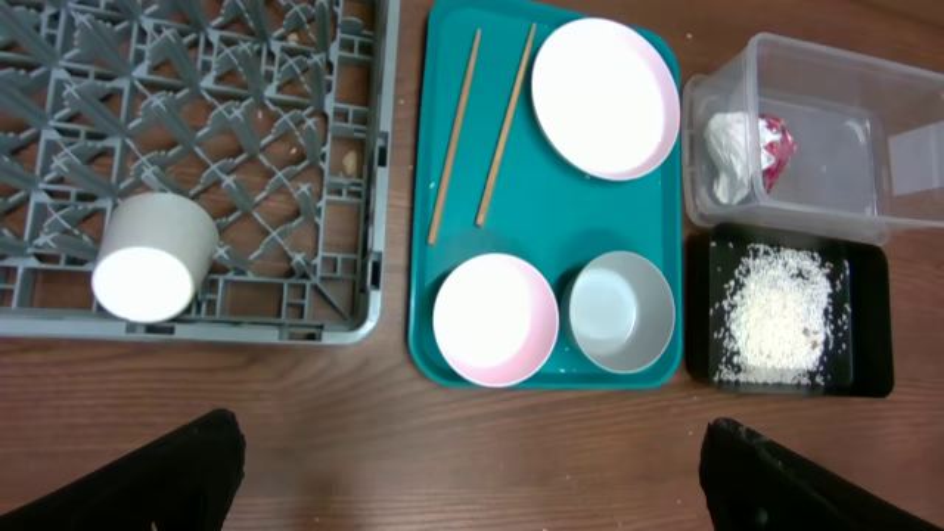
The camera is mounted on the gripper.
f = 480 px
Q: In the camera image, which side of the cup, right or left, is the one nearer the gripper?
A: Right.
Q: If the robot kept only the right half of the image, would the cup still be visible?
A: No.
